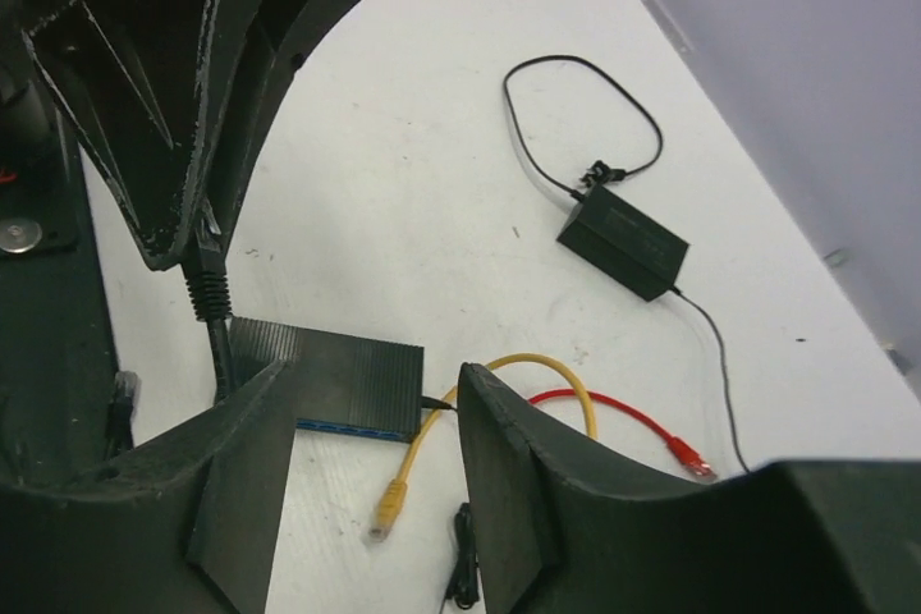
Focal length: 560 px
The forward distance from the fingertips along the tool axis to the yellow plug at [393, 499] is 57 mm.
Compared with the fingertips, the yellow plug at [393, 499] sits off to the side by 7 mm to the right.
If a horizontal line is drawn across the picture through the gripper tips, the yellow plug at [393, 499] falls below it.
